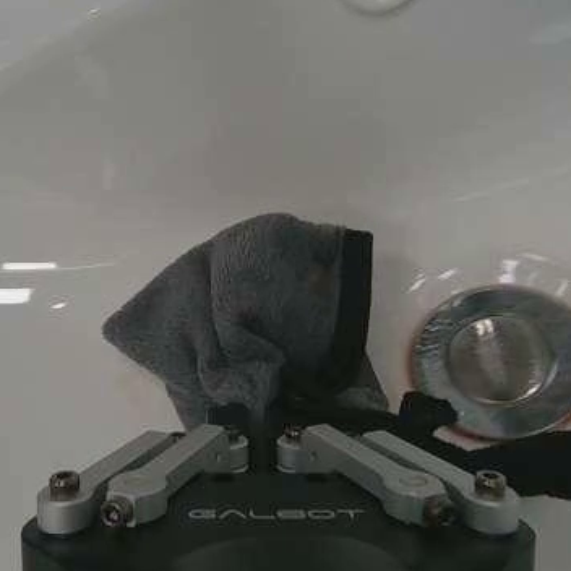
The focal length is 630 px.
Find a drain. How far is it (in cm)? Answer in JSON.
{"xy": [506, 352], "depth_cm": 22.6}
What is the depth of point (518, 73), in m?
0.214
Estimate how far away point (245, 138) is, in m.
0.237
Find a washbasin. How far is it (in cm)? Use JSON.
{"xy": [20, 90], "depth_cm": 23.5}
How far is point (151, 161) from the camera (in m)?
0.249
